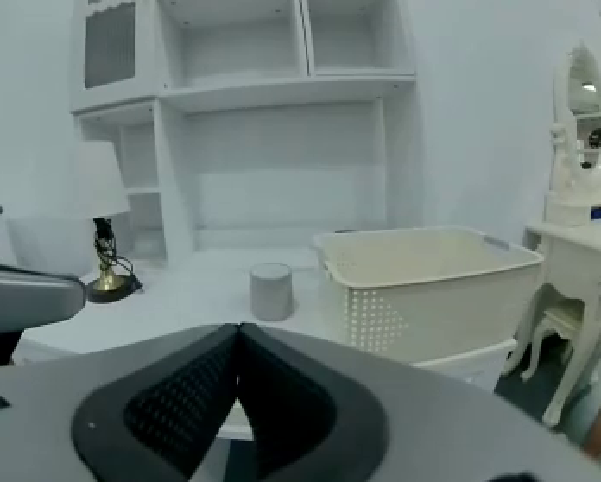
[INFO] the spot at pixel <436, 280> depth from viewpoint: 0.337 metres
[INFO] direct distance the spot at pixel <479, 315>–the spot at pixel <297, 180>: 0.669 metres
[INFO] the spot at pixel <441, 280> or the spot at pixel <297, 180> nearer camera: the spot at pixel <441, 280>
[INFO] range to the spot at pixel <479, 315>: 0.373 metres
